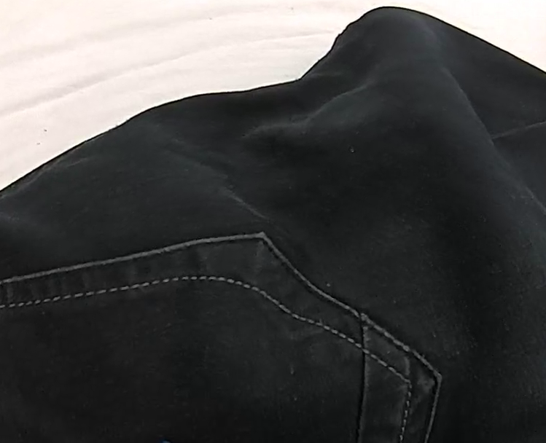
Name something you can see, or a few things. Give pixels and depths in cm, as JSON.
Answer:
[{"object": "white-sheeted bed", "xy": [149, 14], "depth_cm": 26.5}]

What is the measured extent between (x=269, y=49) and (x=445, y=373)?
19.2 centimetres

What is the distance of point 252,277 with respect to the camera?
0.13 meters

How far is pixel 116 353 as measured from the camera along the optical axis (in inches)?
4.84

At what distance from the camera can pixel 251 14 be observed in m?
0.27

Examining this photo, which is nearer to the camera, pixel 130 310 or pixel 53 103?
pixel 130 310

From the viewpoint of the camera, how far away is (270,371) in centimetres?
12.6

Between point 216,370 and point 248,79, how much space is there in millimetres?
149

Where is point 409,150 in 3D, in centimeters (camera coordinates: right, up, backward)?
(4.7, 2.6, -15.2)

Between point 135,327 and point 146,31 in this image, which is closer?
point 135,327

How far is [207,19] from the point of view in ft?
0.86

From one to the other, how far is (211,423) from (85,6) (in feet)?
0.97

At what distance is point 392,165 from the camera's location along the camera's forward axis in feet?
0.50

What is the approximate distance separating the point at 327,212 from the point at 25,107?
0.17 meters

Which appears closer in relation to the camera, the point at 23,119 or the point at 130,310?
the point at 130,310

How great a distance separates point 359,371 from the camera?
0.12 meters

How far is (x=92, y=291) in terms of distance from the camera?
12.7 centimetres

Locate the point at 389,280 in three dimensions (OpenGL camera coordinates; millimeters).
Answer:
(36, -18, -137)
